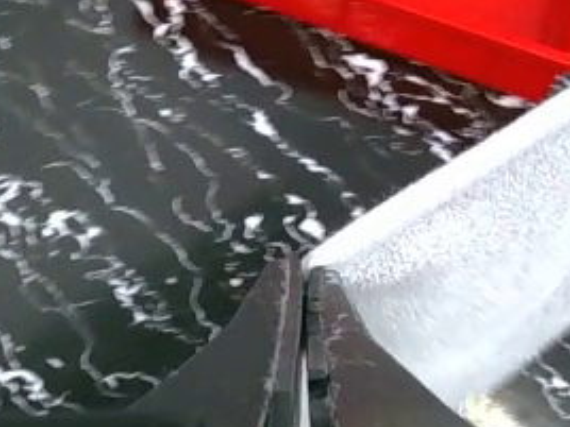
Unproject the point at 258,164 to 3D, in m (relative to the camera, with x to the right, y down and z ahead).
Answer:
(-0.022, -0.042, 0.705)

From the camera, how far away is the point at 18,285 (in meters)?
0.624

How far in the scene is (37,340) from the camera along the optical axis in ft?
1.978

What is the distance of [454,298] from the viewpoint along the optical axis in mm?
173

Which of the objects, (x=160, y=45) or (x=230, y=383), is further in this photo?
(x=160, y=45)

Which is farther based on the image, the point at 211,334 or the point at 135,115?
the point at 135,115

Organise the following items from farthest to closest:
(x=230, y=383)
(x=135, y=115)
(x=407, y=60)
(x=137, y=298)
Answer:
(x=407, y=60), (x=135, y=115), (x=137, y=298), (x=230, y=383)

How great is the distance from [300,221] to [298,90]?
13.9 cm

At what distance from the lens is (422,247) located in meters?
0.156

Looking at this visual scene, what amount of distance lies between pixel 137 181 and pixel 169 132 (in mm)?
56

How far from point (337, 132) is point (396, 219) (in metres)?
0.589

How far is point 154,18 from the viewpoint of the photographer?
778 mm

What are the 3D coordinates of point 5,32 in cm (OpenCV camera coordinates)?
(-25.2, -16.3, 74.9)

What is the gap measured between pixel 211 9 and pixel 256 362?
729mm

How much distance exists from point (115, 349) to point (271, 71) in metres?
0.297

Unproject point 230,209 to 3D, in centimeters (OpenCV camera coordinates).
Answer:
(-4.3, -0.4, 67.9)

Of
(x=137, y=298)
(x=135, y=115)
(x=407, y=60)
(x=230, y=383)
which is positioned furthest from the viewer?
(x=407, y=60)

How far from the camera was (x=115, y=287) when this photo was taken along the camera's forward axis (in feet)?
2.072

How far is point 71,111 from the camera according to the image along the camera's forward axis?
71.2 cm

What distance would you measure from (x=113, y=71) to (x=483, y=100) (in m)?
0.342

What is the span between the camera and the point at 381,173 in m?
0.715

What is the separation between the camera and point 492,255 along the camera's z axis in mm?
173
